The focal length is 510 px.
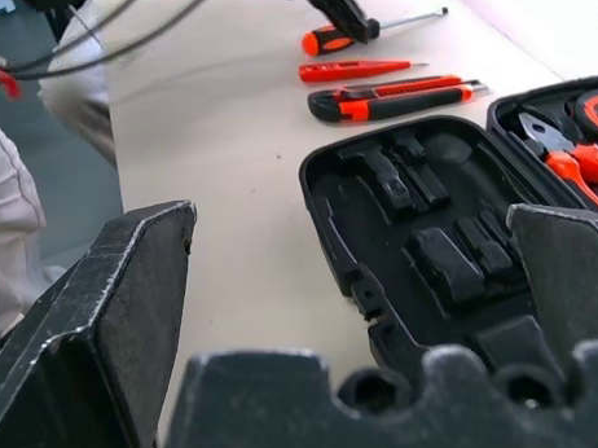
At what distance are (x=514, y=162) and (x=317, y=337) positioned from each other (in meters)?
0.173

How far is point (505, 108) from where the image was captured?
14.57 inches

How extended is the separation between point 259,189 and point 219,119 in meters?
0.096

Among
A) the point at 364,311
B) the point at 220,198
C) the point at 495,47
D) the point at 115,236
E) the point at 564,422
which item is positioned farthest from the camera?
the point at 495,47

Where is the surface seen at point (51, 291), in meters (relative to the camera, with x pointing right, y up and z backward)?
(-0.031, -0.009, -0.066)

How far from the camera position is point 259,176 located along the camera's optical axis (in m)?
0.377

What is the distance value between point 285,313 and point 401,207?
99 mm

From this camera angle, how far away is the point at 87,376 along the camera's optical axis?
0.061m

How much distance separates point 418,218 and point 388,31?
250mm

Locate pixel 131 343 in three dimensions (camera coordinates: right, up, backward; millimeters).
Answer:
(-22, -15, -67)

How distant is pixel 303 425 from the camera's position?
4.9cm

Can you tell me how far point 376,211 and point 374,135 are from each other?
0.191ft

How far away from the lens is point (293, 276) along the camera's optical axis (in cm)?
31.1

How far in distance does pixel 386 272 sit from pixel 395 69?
0.739 ft

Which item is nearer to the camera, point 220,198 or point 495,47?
point 220,198

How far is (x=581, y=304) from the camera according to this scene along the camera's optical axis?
0.249ft

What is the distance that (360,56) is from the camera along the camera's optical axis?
470mm

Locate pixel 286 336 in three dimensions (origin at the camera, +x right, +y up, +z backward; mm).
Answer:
(-6, -61, -282)

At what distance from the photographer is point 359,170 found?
35.5 cm

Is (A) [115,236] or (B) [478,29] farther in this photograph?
(B) [478,29]

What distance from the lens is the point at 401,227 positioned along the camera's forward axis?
320mm

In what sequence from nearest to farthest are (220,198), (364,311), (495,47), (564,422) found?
(564,422) < (364,311) < (220,198) < (495,47)

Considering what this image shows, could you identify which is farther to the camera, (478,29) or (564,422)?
(478,29)
